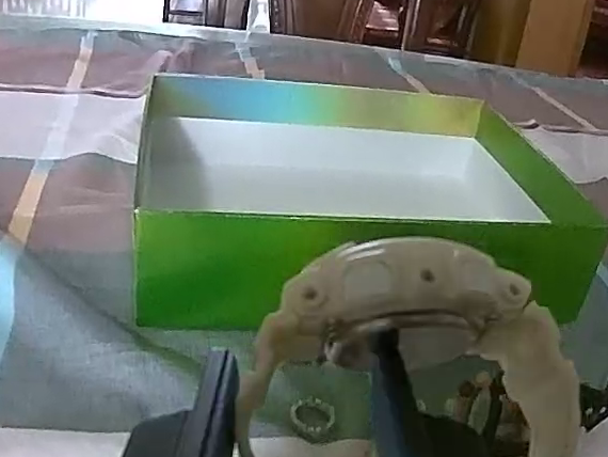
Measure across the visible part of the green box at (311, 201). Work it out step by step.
Actual size ≈ 29.8 cm
Edges: (134, 201), (589, 201)
Size in pixels = 589 − 134 = 455 px
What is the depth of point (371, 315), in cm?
11.8
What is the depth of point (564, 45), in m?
2.38
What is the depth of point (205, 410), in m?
0.10
